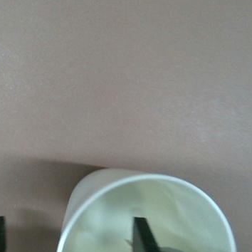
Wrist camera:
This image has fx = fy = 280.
Is the fingertip distance to the cup at (104, 244) shorter than 20mm?
1. Yes 2. No
Answer: 2
